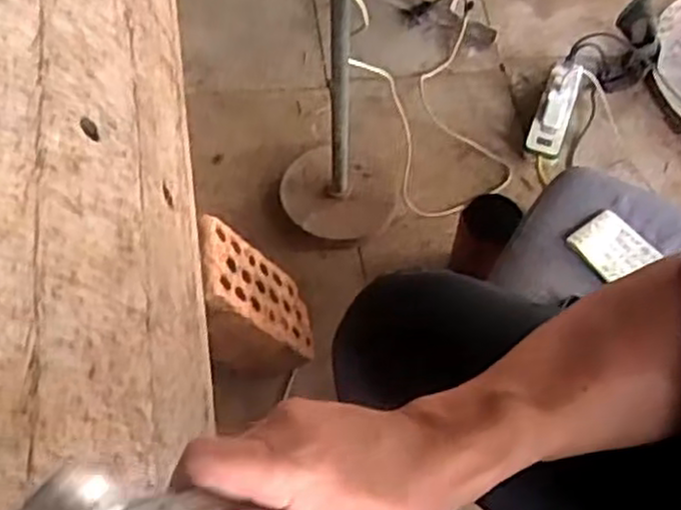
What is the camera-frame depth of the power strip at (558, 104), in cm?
120.9
